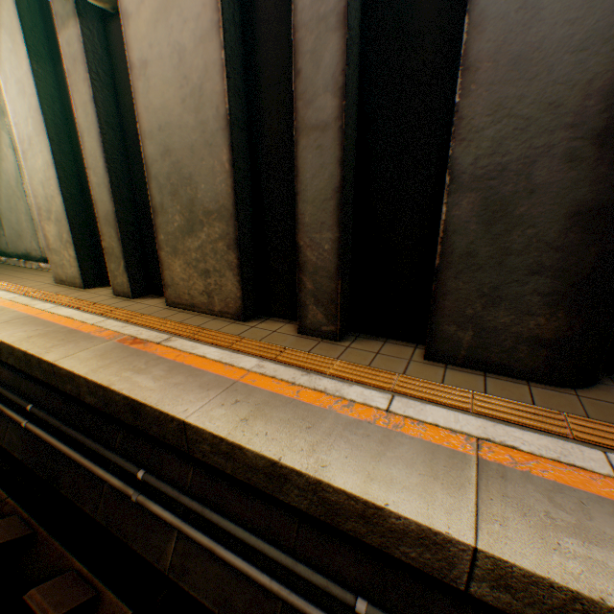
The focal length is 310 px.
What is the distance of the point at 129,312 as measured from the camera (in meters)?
4.76

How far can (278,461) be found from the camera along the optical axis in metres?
2.00

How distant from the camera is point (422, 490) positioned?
1.77 meters

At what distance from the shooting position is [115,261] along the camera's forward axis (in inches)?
212

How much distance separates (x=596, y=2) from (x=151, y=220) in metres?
5.56

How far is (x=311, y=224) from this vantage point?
3418mm

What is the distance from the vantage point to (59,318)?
456 cm

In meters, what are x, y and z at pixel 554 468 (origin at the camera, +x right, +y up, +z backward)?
(1.54, -1.01, -1.91)

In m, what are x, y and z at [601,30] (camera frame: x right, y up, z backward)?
(1.95, 1.84, -2.04)

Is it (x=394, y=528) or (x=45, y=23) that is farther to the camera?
(x=45, y=23)

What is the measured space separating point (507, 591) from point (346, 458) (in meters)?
0.96

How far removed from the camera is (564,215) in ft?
7.84

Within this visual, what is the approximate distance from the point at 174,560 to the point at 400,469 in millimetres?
2016

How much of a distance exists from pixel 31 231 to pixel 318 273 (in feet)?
29.7

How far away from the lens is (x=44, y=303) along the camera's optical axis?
5.25 metres

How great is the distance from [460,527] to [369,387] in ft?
4.19

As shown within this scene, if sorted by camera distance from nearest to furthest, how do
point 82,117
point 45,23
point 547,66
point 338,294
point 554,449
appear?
1. point 554,449
2. point 547,66
3. point 338,294
4. point 82,117
5. point 45,23

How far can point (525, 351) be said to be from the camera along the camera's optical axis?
9.12ft

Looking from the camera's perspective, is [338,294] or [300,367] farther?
[338,294]

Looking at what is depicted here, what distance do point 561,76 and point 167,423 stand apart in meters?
3.96

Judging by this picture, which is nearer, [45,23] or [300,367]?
[300,367]

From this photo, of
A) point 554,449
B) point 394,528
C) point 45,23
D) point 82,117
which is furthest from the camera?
point 45,23

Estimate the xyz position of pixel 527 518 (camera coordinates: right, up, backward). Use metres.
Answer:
(1.16, -1.11, -1.61)
